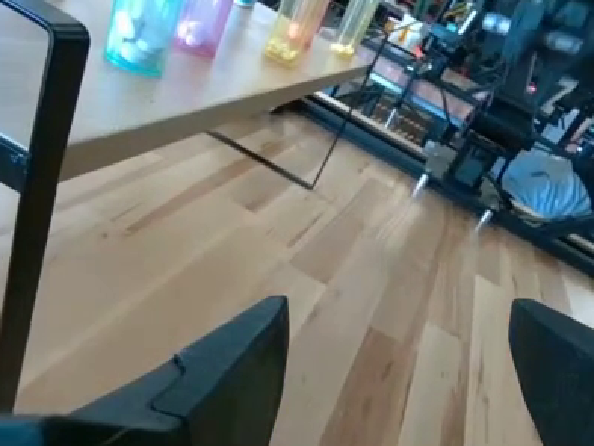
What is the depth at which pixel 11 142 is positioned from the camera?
0.13 metres

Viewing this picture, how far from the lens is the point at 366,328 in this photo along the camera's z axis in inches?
14.63

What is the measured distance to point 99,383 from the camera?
0.26 metres

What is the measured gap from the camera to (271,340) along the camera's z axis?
0.292 ft

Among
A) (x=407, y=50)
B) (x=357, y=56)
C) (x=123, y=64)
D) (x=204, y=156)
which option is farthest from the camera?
(x=407, y=50)

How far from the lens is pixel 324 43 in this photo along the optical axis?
0.45 metres

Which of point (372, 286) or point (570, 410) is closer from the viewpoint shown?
point (570, 410)

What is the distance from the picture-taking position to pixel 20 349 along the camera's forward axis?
16.1 cm

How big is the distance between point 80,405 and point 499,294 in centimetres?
41.9

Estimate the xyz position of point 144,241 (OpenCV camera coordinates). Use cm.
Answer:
(-10.5, 1.3, 36.1)

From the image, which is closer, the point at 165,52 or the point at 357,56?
the point at 165,52

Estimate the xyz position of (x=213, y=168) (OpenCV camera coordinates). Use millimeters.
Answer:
(-79, -53, 497)

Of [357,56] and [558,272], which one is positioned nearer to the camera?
[357,56]

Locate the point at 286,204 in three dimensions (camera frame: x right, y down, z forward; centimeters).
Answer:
(-0.8, -1.8, 49.1)

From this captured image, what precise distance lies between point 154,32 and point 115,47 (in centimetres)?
1.6

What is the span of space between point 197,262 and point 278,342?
0.906 feet

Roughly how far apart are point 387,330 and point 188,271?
6.22 inches

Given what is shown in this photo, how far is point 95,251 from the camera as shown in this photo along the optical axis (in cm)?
33.4

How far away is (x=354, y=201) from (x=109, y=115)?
42.0 centimetres

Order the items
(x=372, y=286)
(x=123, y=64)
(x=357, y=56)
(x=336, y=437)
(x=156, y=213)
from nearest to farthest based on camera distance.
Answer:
(x=123, y=64) → (x=336, y=437) → (x=156, y=213) → (x=372, y=286) → (x=357, y=56)

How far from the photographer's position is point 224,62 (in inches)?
10.38

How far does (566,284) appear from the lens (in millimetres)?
610

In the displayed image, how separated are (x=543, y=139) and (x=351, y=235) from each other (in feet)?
1.08
